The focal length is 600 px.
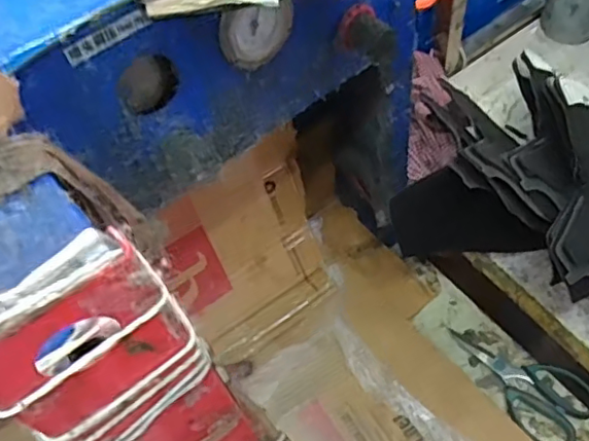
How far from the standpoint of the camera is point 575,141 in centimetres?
57.6

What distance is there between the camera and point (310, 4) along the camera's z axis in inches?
17.44

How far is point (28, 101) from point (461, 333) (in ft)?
1.70

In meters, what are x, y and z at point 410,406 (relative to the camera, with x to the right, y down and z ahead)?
(0.129, 0.207, 0.632)

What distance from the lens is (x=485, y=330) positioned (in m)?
0.70

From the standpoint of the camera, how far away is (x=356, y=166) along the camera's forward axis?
2.431 ft

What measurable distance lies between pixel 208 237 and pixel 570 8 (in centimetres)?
54.6

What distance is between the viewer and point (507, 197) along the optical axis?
20.73 inches

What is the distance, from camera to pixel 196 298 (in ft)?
2.18

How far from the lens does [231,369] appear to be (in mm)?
684

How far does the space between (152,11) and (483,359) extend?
1.681 feet

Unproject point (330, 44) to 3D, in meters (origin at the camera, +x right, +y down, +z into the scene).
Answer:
(0.030, -0.127, 0.472)

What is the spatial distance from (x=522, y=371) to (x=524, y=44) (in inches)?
18.41

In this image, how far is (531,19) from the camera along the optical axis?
0.84 metres

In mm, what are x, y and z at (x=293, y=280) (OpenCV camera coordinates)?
(3, 76, 732)

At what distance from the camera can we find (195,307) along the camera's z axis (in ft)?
2.19
